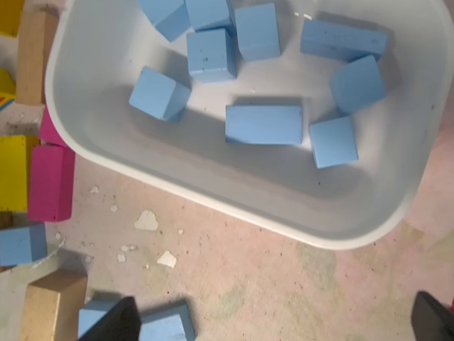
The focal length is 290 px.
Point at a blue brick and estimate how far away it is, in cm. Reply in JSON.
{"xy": [356, 84], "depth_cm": 20.4}
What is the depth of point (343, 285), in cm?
23.3
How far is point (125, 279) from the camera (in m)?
0.249
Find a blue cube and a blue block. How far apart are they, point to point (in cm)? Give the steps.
Blue cube: at (161, 95), depth: about 21.8 cm
Blue block: at (331, 40), depth: about 20.8 cm
Gap across the image: about 13.2 cm
Depth gap = 21.8 - 20.8 = 1.0 cm
Straight-line distance = sqrt(gap across the image^2 + depth gap^2) = sqrt(13.2^2 + 1.0^2) = 13.2 cm
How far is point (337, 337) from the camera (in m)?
0.233
